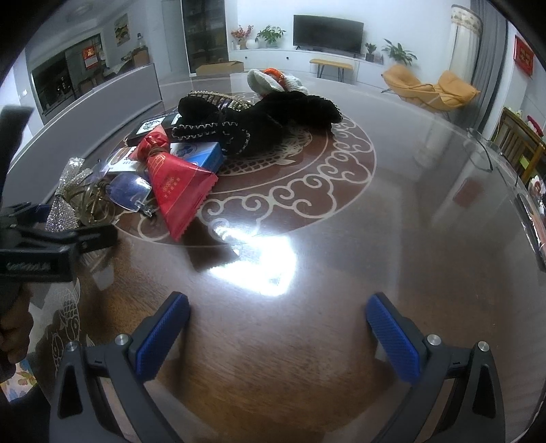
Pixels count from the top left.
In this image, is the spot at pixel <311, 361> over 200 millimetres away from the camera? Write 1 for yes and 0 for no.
0
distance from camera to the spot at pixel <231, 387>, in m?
Somewhere near 0.108 metres.
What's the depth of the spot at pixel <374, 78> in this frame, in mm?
It's about 1840 millimetres away.
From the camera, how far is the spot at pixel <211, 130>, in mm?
Roughly 209 millimetres from the viewpoint.
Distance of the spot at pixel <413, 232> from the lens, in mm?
187 millimetres or so.
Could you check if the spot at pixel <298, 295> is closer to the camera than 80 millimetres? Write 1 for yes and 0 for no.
0
